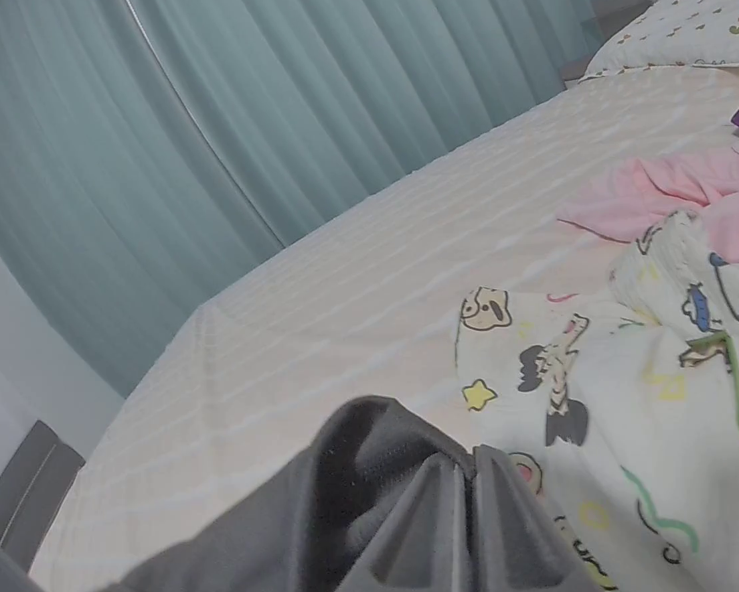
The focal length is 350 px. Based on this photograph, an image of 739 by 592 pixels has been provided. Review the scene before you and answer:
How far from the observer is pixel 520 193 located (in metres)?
0.431

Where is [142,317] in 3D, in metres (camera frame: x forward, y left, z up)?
(1.847, 1.272, -0.129)

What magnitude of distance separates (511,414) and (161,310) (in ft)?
6.645

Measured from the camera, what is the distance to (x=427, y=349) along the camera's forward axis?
0.297m

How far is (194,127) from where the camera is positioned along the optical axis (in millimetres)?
1302

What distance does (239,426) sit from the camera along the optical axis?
398 mm

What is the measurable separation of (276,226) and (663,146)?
138.8 centimetres

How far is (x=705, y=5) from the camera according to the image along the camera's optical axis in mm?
394

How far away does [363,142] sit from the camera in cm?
127.8

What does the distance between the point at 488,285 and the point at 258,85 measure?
1301mm

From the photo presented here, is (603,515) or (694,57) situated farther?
(694,57)

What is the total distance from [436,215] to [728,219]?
452 millimetres

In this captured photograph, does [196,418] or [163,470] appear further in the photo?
[196,418]

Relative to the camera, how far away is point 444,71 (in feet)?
3.703

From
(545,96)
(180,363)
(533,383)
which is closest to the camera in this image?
(533,383)

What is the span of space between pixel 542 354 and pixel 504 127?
881 mm

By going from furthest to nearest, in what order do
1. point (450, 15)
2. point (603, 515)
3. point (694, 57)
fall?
1. point (450, 15)
2. point (694, 57)
3. point (603, 515)

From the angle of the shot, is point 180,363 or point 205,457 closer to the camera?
point 205,457

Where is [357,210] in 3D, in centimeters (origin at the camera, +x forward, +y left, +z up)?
(99.5, 4.0, 24.3)

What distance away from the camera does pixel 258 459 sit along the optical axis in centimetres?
32.4

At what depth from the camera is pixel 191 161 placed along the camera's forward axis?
137.5cm

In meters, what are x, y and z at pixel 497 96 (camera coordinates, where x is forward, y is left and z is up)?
(1.157, -0.464, 0.778)

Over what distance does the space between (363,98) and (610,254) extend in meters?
1.220
